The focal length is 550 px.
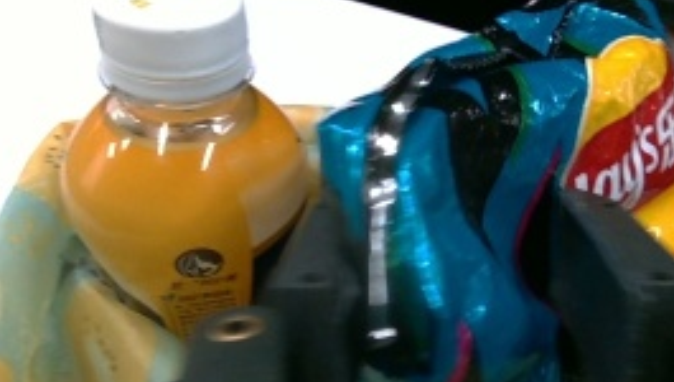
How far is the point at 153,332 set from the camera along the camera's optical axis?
15.2cm

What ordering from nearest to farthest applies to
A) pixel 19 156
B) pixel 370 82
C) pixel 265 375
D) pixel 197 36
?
pixel 265 375 < pixel 197 36 < pixel 19 156 < pixel 370 82

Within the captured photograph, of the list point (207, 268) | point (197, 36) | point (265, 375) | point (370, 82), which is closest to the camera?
point (265, 375)

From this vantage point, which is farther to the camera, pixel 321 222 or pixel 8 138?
pixel 8 138

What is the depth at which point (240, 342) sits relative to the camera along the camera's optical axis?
68mm

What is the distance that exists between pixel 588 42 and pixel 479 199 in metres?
0.054

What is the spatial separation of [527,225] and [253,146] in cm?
6.8

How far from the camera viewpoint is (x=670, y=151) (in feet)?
0.329

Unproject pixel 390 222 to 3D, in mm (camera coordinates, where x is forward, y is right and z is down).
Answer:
(83, 8, 5)

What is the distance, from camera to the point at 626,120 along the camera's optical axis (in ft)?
0.306

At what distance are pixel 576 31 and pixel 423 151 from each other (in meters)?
0.060

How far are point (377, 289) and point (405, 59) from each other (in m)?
0.390

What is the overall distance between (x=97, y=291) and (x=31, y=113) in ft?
0.773

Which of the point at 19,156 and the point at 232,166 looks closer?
the point at 232,166

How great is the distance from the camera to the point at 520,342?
0.275 ft

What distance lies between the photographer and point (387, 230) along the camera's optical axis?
0.082 metres

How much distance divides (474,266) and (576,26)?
69 mm

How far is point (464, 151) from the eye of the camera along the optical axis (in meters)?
0.087

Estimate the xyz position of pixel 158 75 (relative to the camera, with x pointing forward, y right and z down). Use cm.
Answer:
(11.6, -3.5, -2.3)

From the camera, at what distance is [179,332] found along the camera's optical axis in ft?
0.504

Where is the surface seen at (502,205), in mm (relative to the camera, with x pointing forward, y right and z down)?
(89, 27, 2)

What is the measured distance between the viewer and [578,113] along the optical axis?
0.295ft

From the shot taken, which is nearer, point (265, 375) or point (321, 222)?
point (265, 375)
